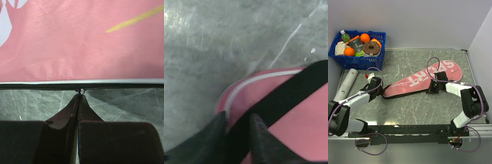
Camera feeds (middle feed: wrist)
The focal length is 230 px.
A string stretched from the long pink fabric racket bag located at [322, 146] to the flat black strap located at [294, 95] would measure 5.1 cm.
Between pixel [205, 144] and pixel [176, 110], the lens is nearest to pixel [205, 144].
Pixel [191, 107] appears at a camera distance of 16.7 cm.
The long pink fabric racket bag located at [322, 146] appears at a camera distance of 18.6 cm.
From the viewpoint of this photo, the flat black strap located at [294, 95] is 17.8 cm away.
